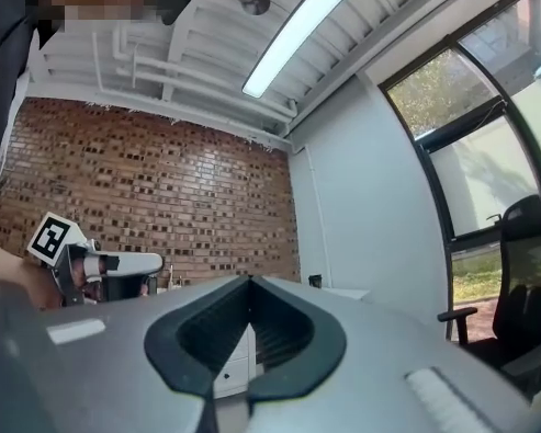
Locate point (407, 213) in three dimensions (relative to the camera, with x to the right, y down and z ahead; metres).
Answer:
(0.965, 0.001, 1.013)

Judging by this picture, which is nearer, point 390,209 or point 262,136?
point 390,209

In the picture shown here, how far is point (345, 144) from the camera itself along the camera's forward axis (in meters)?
1.450

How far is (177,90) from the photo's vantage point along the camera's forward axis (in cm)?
142.4

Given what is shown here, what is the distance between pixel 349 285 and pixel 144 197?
6.135 feet

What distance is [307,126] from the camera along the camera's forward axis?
1873mm

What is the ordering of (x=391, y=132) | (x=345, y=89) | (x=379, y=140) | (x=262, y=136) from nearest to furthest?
(x=391, y=132), (x=379, y=140), (x=345, y=89), (x=262, y=136)

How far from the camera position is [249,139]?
1.879 m

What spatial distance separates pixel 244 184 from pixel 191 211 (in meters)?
0.614

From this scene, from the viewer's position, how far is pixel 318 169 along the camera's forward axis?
173.3 cm

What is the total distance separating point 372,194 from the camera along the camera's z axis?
1245 millimetres

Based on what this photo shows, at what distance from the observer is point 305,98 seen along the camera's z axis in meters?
1.716

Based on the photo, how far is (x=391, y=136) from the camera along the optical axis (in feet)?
3.555

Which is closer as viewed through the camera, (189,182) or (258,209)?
(189,182)

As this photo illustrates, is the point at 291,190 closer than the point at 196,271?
No

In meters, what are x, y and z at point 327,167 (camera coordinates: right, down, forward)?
(0.595, -0.497, 1.636)

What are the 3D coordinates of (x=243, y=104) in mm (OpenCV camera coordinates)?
(-272, -1175, 1498)

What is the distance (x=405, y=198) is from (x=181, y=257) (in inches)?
68.33

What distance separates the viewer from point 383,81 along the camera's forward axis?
1231 millimetres

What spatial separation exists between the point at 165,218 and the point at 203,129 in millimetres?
1036

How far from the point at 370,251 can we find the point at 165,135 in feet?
6.872

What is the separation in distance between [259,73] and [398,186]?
138.7 cm

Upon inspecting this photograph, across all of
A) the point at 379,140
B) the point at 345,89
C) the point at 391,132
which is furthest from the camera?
the point at 345,89
